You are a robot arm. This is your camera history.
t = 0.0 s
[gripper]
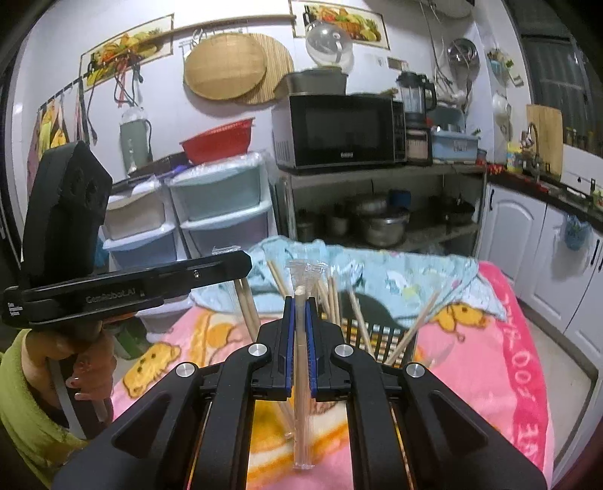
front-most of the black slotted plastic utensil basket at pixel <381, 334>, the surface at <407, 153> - the black slotted plastic utensil basket at pixel <381, 334>
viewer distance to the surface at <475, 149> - 0.931 m
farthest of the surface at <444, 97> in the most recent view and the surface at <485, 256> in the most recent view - the surface at <485, 256> in the most recent view
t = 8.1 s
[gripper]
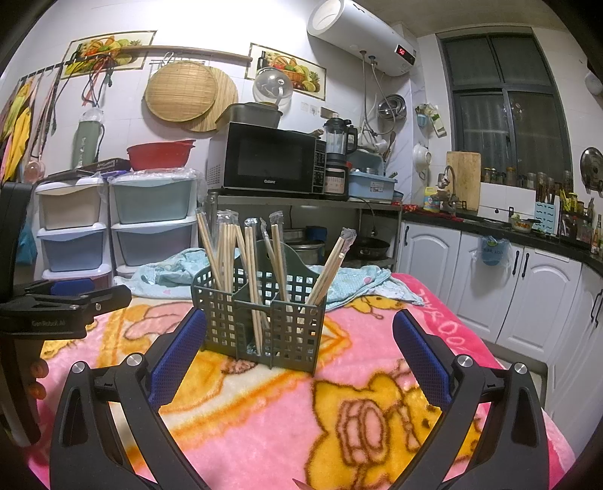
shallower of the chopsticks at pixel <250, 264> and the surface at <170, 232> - the chopsticks at pixel <250, 264>
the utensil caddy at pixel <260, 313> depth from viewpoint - 0.276 m
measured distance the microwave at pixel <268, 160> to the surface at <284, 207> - 0.507 m
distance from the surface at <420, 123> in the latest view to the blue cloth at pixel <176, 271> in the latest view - 1.954 m
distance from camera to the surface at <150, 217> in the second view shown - 0.690 m
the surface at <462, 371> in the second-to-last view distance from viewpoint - 0.274 m
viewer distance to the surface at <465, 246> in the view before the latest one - 1.216 m
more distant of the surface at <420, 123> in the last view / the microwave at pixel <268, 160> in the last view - the surface at <420, 123> in the last view
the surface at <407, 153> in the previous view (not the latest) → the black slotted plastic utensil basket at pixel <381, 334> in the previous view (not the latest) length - 0.828 m
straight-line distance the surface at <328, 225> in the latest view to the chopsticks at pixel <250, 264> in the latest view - 1.274 m
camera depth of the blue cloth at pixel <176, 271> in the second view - 0.514 m
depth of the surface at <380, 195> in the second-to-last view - 1.047 m
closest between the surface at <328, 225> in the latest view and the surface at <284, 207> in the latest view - the surface at <284, 207> in the latest view
